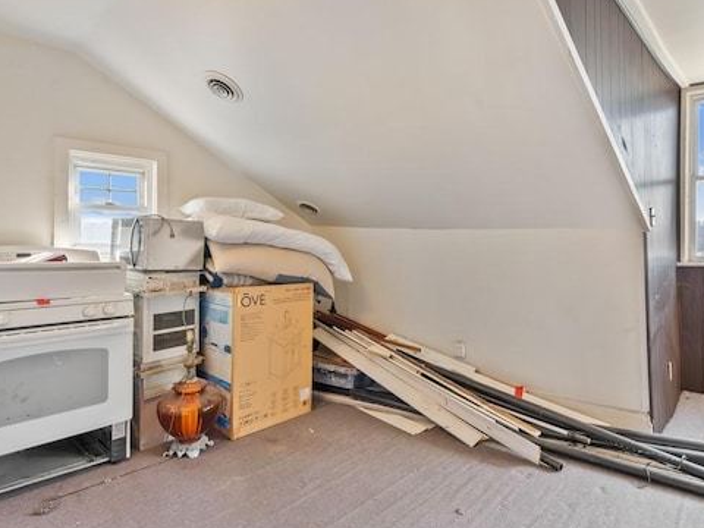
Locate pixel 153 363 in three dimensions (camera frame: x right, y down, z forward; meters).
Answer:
(-1.09, 0.54, 2.58)

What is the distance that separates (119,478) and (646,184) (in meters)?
3.27

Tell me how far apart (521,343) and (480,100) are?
166 cm

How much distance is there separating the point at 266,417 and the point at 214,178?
1.85 meters

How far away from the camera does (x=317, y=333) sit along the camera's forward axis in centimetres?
345

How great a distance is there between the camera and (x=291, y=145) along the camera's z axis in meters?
3.03

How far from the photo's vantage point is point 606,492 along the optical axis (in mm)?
2022

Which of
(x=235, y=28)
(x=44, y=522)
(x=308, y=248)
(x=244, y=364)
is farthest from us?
(x=308, y=248)

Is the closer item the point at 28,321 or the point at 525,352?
the point at 28,321

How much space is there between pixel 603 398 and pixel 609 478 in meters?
0.67

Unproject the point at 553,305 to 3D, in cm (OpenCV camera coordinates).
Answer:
(129, 26, 286)

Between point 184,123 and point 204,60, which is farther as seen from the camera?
point 184,123

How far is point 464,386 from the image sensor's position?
9.66ft

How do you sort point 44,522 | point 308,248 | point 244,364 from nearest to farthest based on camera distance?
point 44,522
point 244,364
point 308,248

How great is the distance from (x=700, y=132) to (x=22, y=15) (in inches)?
186

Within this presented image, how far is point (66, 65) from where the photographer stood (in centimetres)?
285

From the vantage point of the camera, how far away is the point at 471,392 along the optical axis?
9.27 feet

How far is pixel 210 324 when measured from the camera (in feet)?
9.27

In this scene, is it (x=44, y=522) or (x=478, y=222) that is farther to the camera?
(x=478, y=222)

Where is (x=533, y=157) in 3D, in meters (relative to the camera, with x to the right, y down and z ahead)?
(0.95, -0.56, 2.34)

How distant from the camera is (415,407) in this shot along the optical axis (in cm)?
279

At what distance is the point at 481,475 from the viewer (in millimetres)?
2175

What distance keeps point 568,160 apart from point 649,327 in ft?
3.66
